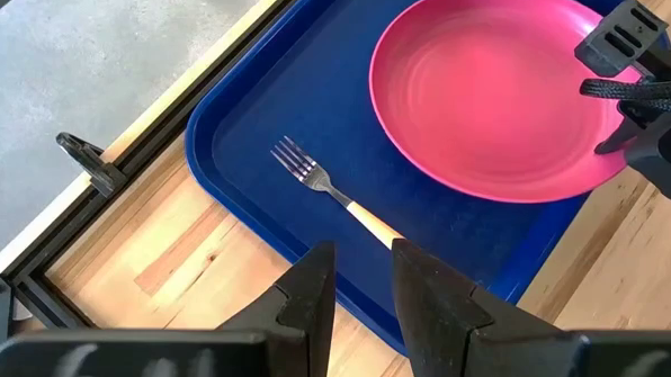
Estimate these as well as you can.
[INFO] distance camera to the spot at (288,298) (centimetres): 7
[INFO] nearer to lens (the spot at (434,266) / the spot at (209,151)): spot at (434,266)
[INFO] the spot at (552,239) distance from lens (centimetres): 34
